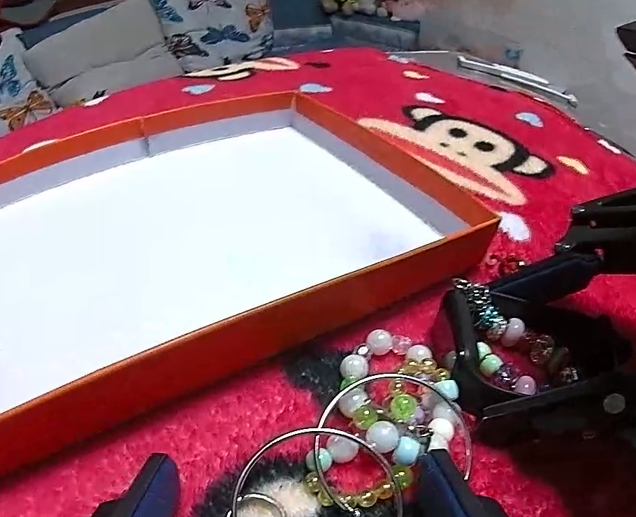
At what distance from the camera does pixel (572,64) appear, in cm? I'd say 155.4 cm.
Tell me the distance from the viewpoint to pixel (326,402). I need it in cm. Roughly 14.1 cm.
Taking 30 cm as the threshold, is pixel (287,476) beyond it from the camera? Nope.
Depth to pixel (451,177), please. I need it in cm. Somewhere near 28.9 cm.
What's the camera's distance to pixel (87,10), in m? The depth is 1.489 m.
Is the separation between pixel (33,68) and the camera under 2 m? Yep.
